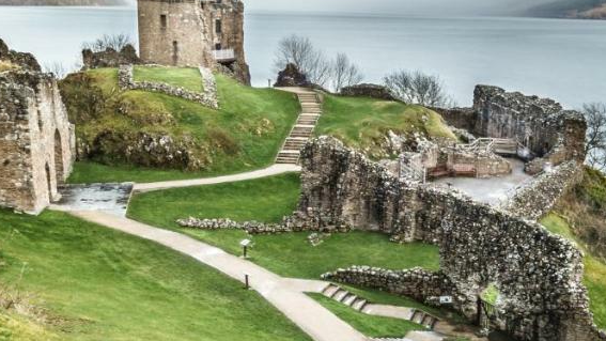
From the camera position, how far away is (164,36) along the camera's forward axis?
6074cm

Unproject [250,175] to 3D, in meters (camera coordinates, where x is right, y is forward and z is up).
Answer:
(-2.81, 40.83, -0.35)

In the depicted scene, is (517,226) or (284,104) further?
(284,104)

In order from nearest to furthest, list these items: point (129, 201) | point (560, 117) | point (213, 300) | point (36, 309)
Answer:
point (36, 309), point (213, 300), point (129, 201), point (560, 117)

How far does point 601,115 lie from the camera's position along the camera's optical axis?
72067mm

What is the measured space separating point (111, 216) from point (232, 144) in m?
13.7

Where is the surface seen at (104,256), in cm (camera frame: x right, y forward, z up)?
(-655, 2491, -291)

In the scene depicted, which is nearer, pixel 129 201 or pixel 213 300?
pixel 213 300

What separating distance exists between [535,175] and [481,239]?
22.5m

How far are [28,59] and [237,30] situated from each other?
2144 cm

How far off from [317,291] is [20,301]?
41.4 feet

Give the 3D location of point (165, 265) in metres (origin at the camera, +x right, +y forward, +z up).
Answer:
(-4.64, 25.20, -3.31)

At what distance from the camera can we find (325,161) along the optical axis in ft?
110

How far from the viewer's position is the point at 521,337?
75.5ft

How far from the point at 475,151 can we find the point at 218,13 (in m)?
33.5

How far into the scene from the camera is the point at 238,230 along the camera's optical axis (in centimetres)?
3274

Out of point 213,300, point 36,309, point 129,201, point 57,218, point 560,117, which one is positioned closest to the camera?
point 36,309

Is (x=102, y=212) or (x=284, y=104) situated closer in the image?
(x=102, y=212)

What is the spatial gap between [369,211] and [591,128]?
48225 millimetres

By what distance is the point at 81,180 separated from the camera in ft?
124

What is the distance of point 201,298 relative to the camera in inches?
882

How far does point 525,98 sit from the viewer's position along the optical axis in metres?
58.6

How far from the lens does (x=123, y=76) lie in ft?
155
